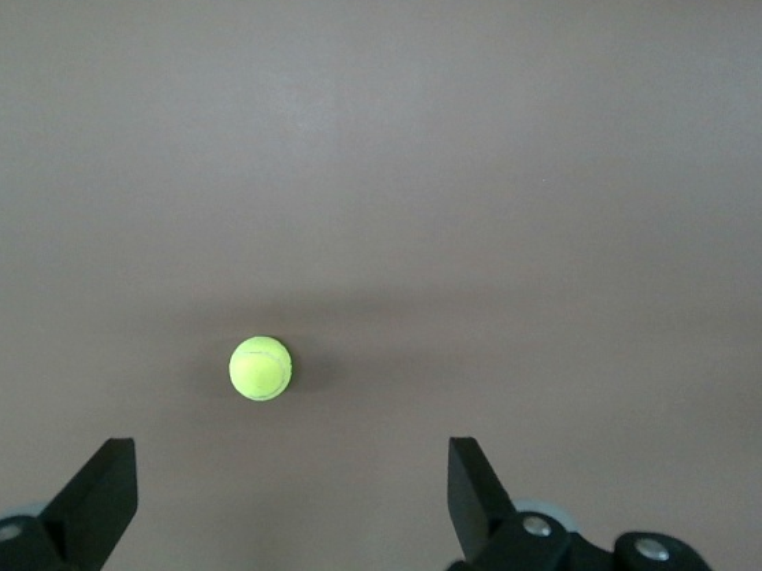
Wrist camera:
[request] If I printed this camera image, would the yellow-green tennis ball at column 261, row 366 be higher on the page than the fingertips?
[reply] Yes.
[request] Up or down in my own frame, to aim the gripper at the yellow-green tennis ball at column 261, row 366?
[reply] Down.
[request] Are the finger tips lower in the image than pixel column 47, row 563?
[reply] No.
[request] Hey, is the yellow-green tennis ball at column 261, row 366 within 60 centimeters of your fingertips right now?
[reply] Yes.
